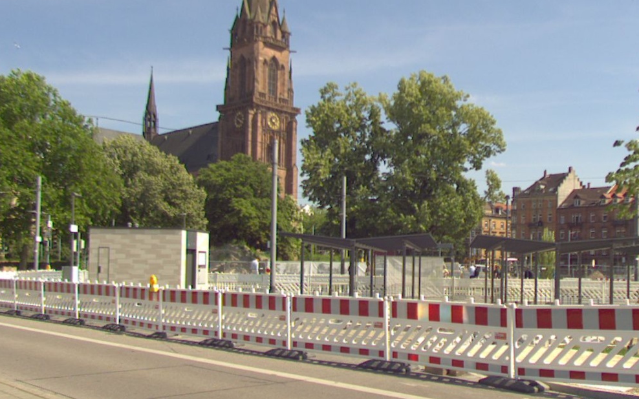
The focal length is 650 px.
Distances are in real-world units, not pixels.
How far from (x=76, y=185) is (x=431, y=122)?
120 feet

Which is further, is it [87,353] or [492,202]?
[492,202]

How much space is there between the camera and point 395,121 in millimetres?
65345

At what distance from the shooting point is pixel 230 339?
12.6m

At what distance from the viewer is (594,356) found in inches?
451

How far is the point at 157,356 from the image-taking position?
11.1 meters

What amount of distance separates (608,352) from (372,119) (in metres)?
57.9

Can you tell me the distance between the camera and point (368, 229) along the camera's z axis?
204ft

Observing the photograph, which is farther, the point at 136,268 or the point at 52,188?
the point at 52,188

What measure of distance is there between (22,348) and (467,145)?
51.9 m

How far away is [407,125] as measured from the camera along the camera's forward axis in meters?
68.4

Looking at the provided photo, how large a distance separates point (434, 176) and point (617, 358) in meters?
48.5

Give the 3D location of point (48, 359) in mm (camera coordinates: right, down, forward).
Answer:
(-4214, 2451, 10376)

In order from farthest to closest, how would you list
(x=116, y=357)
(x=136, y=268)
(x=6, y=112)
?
(x=6, y=112) > (x=136, y=268) > (x=116, y=357)

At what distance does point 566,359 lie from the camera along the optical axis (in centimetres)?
1071

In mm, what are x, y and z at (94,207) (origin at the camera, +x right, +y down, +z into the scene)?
(-23069, 875, 69474)

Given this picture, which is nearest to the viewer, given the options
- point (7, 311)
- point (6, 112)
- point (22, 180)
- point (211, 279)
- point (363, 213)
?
point (7, 311)

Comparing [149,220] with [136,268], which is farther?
[149,220]

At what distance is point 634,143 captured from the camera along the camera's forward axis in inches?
503

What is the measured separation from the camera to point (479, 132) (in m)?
65.5

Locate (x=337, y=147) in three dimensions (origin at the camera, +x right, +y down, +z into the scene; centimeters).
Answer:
(192, -502, 6472)

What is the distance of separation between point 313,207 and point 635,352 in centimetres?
5370

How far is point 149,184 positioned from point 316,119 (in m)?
21.9
